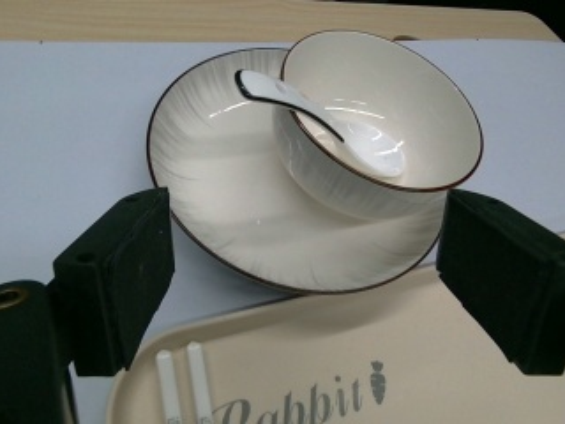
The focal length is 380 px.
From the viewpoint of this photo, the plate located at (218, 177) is 23.2 cm away.
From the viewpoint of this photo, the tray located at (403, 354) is 20.3 cm away.
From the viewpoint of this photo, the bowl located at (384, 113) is 24.6 cm away.
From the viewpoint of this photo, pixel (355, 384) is 19.0 cm away.
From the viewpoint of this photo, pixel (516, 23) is 50.2 cm away.
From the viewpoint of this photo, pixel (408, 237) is 22.3 cm away.
